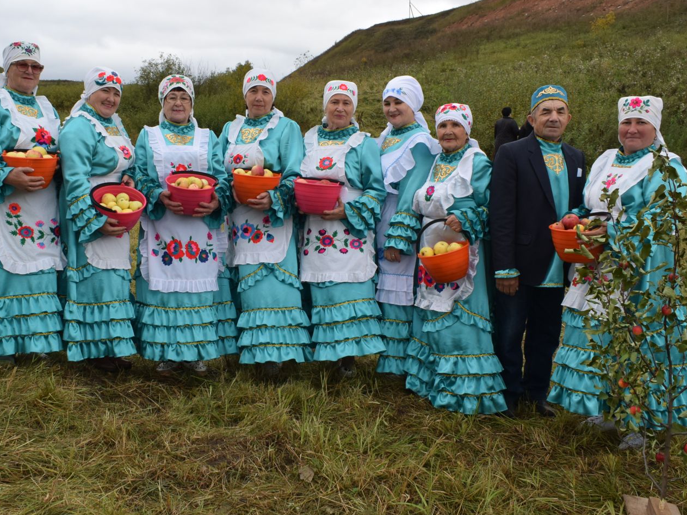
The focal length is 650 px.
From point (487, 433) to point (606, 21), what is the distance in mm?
26804

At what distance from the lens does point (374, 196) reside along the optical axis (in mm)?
4458

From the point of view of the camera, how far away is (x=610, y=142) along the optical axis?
1470 cm

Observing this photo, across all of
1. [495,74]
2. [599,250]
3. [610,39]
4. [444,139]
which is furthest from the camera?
[610,39]

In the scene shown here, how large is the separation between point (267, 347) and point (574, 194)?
2.19 meters

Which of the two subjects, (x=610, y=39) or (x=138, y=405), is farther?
(x=610, y=39)

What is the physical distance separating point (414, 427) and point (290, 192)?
1728 mm

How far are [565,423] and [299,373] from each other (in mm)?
1771

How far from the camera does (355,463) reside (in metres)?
3.50

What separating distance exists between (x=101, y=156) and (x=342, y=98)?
1.70 meters

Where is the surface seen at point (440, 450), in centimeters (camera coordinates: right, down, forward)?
(54, 109, 375)

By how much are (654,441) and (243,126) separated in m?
3.17

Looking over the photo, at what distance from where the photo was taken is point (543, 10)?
34.4 m

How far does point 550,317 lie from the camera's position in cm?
422

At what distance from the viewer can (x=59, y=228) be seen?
432 centimetres

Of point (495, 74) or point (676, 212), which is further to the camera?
point (495, 74)

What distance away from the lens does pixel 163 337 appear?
4.30 m

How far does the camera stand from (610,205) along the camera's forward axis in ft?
9.99

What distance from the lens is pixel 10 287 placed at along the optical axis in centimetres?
409

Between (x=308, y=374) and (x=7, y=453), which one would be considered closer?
(x=7, y=453)

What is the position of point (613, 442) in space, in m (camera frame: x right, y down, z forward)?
(1.57, 1.08, 3.98)

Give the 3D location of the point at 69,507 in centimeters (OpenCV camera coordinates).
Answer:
(-125, 114, 288)

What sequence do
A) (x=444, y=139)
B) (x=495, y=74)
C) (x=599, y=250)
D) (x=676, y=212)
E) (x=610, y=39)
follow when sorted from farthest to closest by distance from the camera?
(x=610, y=39) > (x=495, y=74) > (x=444, y=139) > (x=599, y=250) > (x=676, y=212)
